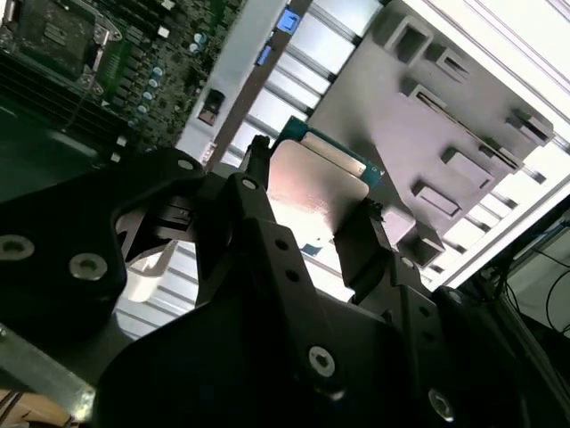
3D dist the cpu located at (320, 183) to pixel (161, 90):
25.7 centimeters
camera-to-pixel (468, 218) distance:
42.7 centimeters
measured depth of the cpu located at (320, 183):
14.2 centimeters
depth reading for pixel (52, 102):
34.4 centimeters
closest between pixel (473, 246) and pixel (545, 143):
Pixel (545, 143)
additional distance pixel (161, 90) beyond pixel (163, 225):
23.3 centimeters
